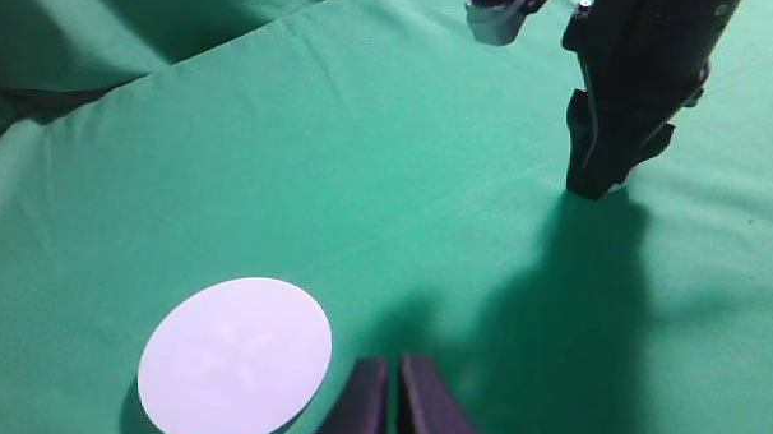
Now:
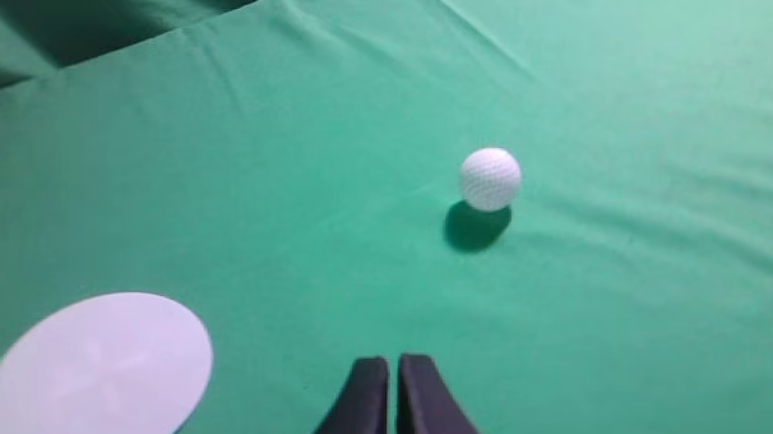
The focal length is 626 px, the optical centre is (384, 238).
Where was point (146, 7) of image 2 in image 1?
[247, 0]
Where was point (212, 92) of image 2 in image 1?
[313, 82]
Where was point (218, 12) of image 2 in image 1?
[315, 1]
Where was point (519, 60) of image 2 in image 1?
hidden
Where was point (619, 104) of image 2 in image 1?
[733, 75]
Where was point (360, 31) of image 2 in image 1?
[454, 12]
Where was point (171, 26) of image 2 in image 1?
[271, 17]
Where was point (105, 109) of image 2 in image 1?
[216, 102]
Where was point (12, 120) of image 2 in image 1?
[133, 116]
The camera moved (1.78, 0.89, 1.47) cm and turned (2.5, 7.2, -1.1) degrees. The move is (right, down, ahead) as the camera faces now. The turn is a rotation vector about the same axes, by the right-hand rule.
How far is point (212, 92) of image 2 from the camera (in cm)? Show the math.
In image 1: (313, 82)
Lens distortion: small
Corrected for the turn = (313, 82) rotated by (-2.5, -7.2, 1.1) degrees = (236, 106)
Parallax in x = 236 - 212 = 24 px
Pixels from centre = 236 - 384 = -148 px
Depth = (focal length × move right - pixels from centre × move ahead) / parallax = (626 × 1.78 - (-148) × 1.47) / 24 = (1114.28 - (-217.56)) / 24 = 1331.84 / 24 = 55.5 cm
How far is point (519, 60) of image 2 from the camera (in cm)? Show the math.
In image 1: hidden, so can't triangulate
Estimated depth ≈ 52.5 cm
